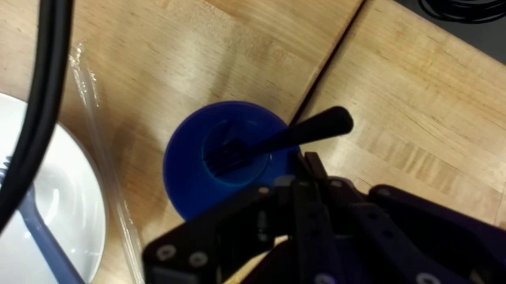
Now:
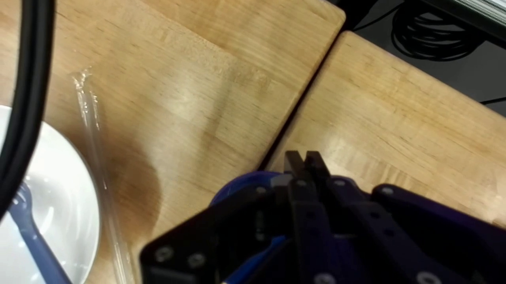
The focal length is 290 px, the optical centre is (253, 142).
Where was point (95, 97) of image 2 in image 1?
[93, 75]
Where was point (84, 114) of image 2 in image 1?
[83, 94]
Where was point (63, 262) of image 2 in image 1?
[72, 251]
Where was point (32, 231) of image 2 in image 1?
[37, 221]
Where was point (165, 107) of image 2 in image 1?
[171, 85]
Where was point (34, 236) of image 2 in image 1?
[39, 227]
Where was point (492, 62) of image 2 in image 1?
out of view
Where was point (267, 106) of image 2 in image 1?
[283, 82]
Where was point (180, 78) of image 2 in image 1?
[185, 51]
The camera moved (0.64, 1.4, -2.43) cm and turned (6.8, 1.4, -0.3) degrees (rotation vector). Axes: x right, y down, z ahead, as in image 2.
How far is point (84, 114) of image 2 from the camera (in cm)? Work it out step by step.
In image 1: (83, 94)
Lens distortion: small
Without the rotation = (83, 94) rotated by (-6.8, -1.4, 0.3) degrees = (76, 127)
Parallax in y = 127 - 114 = 13 px
Pixels from centre = 127 - 142 = -15 px
Depth = (focal length * move down - pixels from centre * move ahead) / parallax = (290 * 1.4 - (-15) * (-2.43)) / 13 = (406 - 36.45) / 13 = 369.55 / 13 = 28.4 cm
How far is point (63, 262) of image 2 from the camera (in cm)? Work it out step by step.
In image 1: (72, 251)
Lens distortion: small
Without the rotation = (72, 251) rotated by (-6.8, -1.4, 0.3) degrees = (51, 293)
Parallax in y = 293 - 262 = 31 px
Pixels from centre = 293 - 142 = 151 px
Depth = (focal length * move down - pixels from centre * move ahead) / parallax = (290 * 1.4 - 151 * (-2.43)) / 31 = (406 - (-366.93)) / 31 = 772.93 / 31 = 24.9 cm
